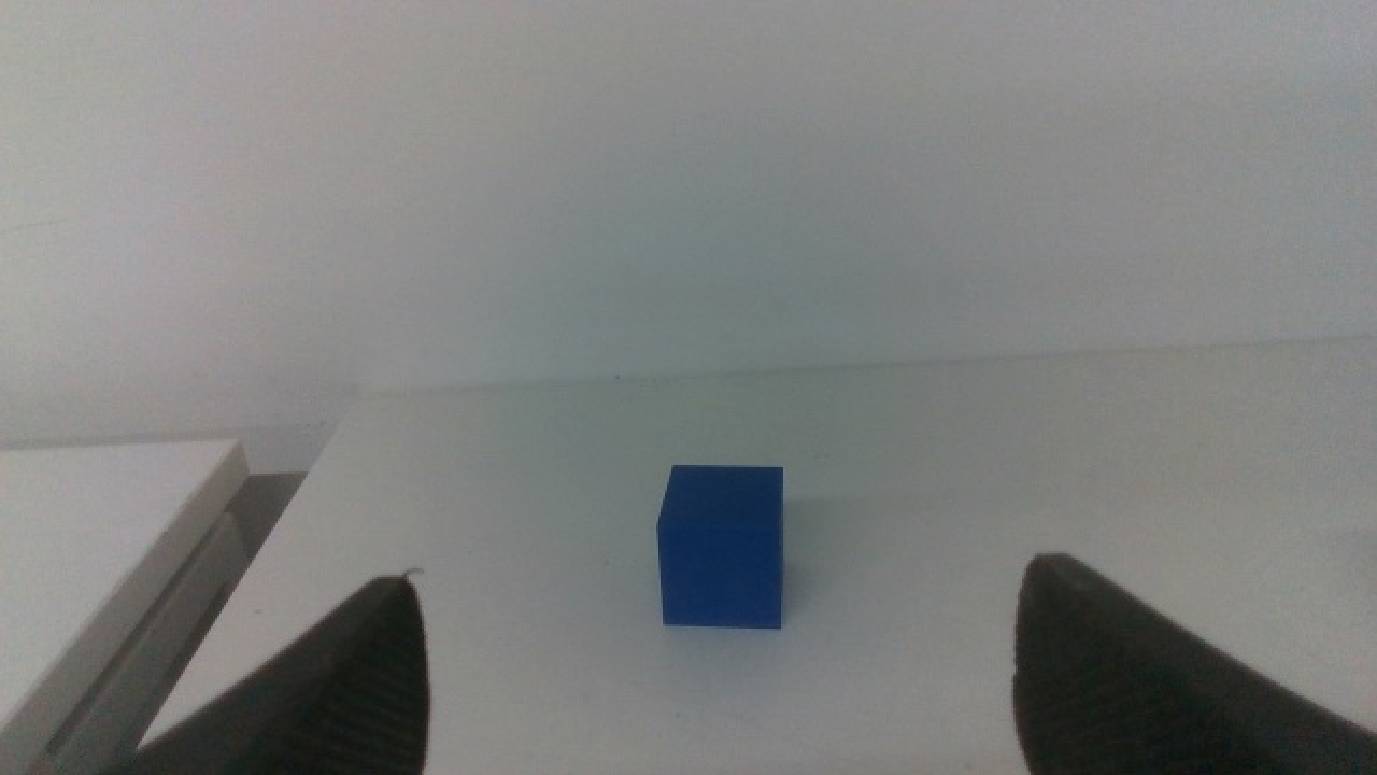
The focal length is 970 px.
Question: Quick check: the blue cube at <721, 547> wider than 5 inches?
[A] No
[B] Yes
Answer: [A] No

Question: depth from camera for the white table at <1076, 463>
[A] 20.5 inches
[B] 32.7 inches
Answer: [A] 20.5 inches

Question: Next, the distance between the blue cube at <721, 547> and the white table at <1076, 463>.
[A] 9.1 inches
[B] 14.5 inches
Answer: [A] 9.1 inches

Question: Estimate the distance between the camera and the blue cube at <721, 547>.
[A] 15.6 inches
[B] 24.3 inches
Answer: [A] 15.6 inches

